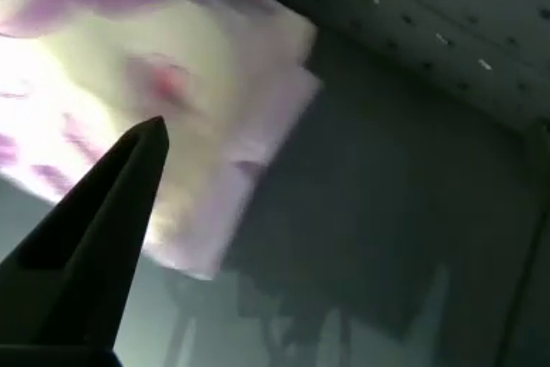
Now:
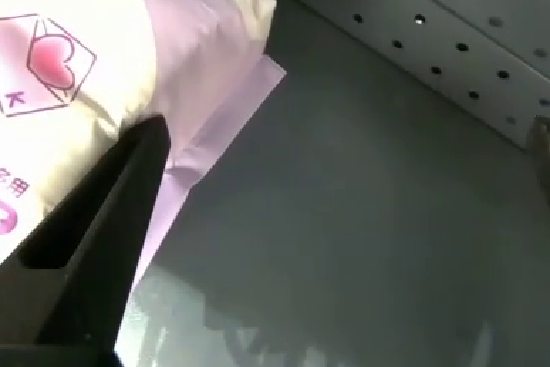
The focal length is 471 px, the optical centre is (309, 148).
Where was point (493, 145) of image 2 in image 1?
[485, 131]
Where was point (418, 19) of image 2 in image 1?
[407, 20]
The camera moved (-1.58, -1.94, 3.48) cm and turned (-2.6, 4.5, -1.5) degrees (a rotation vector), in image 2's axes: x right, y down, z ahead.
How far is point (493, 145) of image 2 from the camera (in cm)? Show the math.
Same point in image 1: (485, 131)
Lens distortion: small
Corrected for the turn = (485, 131) rotated by (2.6, -4.5, 1.5) degrees = (445, 114)
Parallax in x = 445 − 493 = -48 px
Pixels from centre = 445 − 309 = 136 px
Depth = (focal length × move right − pixels from centre × move ahead) ÷ parallax = (471 × (-1.58) − 136 × 3.48) ÷ (-48) = (-744.18 − 473.28) ÷ (-48) = -1217.46 ÷ (-48) = 25.4 cm
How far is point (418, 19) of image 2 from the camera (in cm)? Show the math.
Same point in image 1: (407, 20)
Lens distortion: small
Corrected for the turn = (407, 20) rotated by (2.6, -4.5, 1.5) degrees = (374, 1)
Parallax in x = 374 − 418 = -44 px
Pixels from centre = 374 − 309 = 65 px
Depth = (focal length × move right − pixels from centre × move ahead) ÷ parallax = (471 × (-1.58) − 65 × 3.48) ÷ (-44) = (-744.18 − 226.2) ÷ (-44) = -970.38 ÷ (-44) = 22.1 cm
